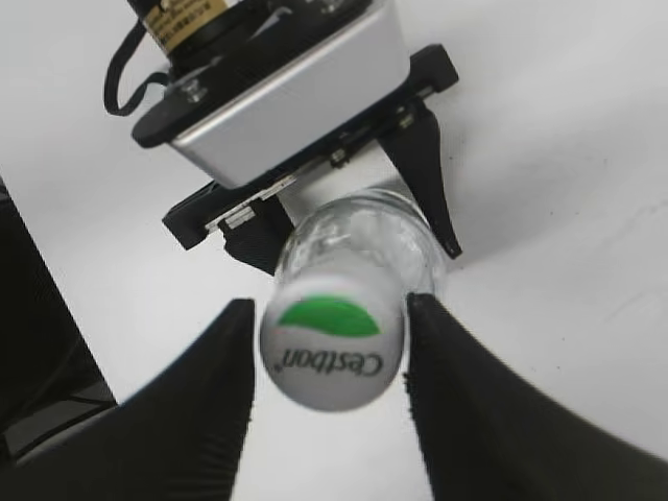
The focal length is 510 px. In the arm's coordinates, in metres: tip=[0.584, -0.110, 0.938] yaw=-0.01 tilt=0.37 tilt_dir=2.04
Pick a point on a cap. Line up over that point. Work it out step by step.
Cap: pixel (332, 350)
Where the gripper would land: (331, 338)
Offset right in the picture ~ 0.002 m
Offset up in the picture ~ 0.002 m
Picture right, in the arm's axes = (cos(yaw), sin(yaw)) = (cos(-0.01), sin(-0.01)) = (1.000, -0.010)
Picture up, in the arm's axes = (-sin(yaw), cos(yaw)) = (0.010, 1.000)
Move = offset right * picture right + offset up * picture up = 0.002 * (1.000, -0.010) + 0.002 * (0.010, 1.000) = (0.002, 0.002) m
Target = tip + move = (0.584, -0.110) + (0.002, 0.002) = (0.586, -0.108) m
Length of the move = sqrt(0.002**2 + 0.002**2) = 0.003 m
Lined up before the move (within 0.02 m)? 0.003 < 0.02, so yes
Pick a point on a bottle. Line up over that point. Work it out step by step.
Bottle: pixel (360, 240)
Where the gripper would land: (331, 338)
Offset right in the picture ~ 0.003 m
Offset up in the picture ~ 0.020 m
Picture right, in the arm's axes = (cos(yaw), sin(yaw)) = (cos(-0.01), sin(-0.01)) = (1.000, -0.010)
Picture up, in the arm's axes = (-sin(yaw), cos(yaw)) = (0.010, 1.000)
Move = offset right * picture right + offset up * picture up = 0.003 * (1.000, -0.010) + 0.020 * (0.010, 1.000) = (0.003, 0.020) m
Target = tip + move = (0.584, -0.110) + (0.003, 0.020) = (0.587, -0.090) m
Length of the move = sqrt(0.003**2 + 0.020**2) = 0.02022 m
Lined up before the move (within 0.02 m)? 0.02022 >= 0.02, so no
